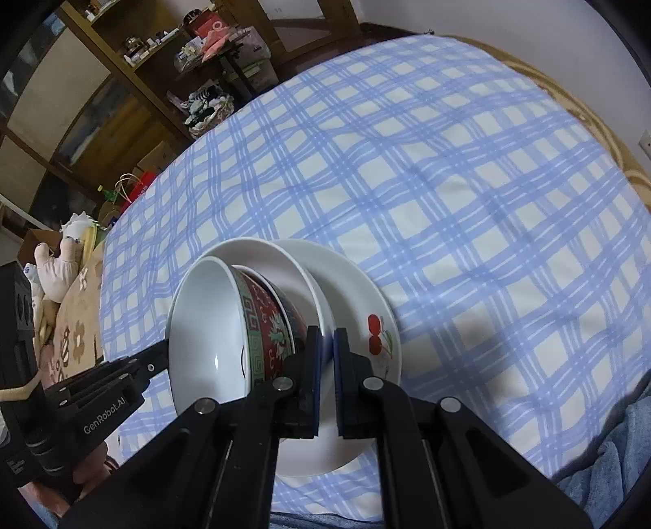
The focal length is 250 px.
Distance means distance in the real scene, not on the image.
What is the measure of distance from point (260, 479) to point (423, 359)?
0.508 ft

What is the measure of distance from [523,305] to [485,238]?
0.063 metres

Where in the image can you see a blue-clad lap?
(610, 468)

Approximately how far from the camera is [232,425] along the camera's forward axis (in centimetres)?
6.1

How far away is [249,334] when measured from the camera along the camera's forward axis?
10.1 centimetres

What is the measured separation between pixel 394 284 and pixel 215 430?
163mm

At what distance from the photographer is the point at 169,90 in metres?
0.946

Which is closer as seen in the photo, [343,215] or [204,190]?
[343,215]

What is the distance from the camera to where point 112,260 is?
38.1 cm

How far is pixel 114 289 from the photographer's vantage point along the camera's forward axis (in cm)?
34.5

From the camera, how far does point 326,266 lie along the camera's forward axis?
191 millimetres

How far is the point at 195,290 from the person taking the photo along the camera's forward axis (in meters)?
0.154

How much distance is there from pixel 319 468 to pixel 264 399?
11.8cm

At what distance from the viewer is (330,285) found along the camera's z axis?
18.6 centimetres

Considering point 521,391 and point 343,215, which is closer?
point 521,391

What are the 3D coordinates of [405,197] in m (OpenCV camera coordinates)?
(0.071, -0.064, 0.208)

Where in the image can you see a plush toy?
(61, 261)

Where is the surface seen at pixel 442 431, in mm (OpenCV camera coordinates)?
(34, 47, 56)

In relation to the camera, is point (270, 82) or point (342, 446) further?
point (270, 82)
